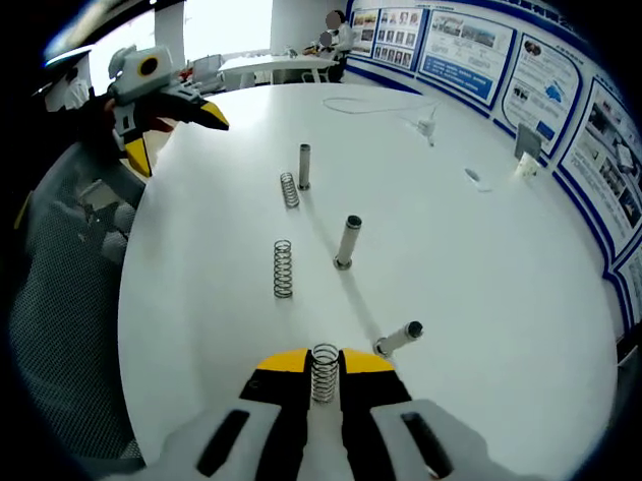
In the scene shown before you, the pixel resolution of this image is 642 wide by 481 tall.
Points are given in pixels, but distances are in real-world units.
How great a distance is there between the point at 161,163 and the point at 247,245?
0.286 m

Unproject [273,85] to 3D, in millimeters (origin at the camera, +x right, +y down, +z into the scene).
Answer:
(-183, -584, 640)

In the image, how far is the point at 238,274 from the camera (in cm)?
18.4

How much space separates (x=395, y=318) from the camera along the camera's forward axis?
168 millimetres

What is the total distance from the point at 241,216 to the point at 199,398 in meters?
0.187

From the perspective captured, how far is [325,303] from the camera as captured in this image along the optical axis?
6.84 inches

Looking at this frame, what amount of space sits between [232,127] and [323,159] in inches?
9.07

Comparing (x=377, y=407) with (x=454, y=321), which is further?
(x=454, y=321)

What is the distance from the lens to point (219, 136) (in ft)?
1.149

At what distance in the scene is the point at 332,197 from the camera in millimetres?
254

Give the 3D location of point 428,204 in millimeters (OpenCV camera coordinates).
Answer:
(147, -50, 265)

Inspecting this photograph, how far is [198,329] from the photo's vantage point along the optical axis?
14.8cm

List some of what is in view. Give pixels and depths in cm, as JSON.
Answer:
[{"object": "spring", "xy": [324, 372], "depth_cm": 11.2}]

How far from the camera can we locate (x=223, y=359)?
0.136 m

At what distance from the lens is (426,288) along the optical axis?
188 millimetres

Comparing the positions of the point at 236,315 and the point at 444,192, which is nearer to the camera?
the point at 236,315

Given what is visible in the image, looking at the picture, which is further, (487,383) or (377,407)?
(487,383)

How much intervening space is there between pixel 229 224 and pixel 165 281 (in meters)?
0.093
